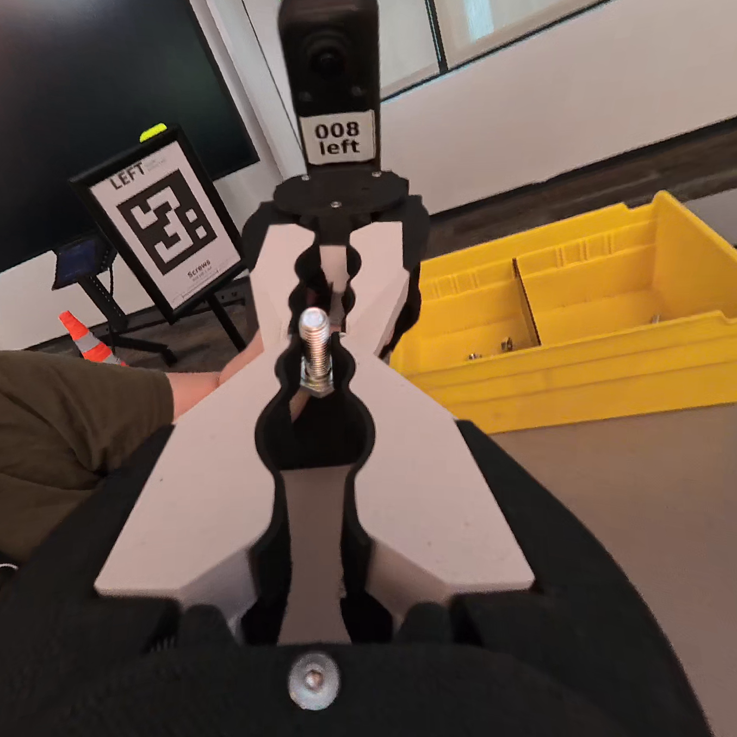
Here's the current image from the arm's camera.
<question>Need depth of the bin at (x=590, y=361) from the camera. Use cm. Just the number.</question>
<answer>36.4</answer>
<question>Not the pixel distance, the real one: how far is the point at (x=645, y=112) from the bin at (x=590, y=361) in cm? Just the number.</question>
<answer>276.8</answer>
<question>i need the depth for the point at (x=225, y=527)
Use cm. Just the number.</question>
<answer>7.0</answer>
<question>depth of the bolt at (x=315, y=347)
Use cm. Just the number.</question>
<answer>13.8</answer>
